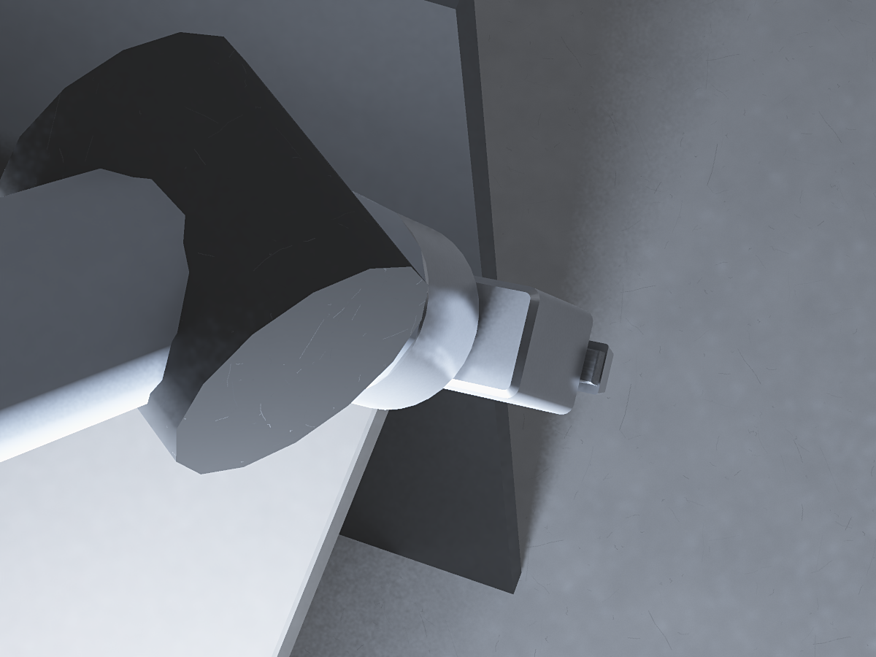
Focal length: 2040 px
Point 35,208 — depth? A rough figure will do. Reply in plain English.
Maybe 0.51 m.
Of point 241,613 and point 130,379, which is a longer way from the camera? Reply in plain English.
Point 241,613 sits farther back.
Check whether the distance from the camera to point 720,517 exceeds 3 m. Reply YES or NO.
NO
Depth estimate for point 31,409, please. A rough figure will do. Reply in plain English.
Point 31,409 sits about 0.49 m away.
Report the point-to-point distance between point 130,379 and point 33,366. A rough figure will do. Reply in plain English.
It comes to 0.03 m.
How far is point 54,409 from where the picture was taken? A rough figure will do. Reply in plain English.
Roughly 0.50 m from the viewpoint.
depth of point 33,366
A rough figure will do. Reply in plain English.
Its depth is about 0.49 m.
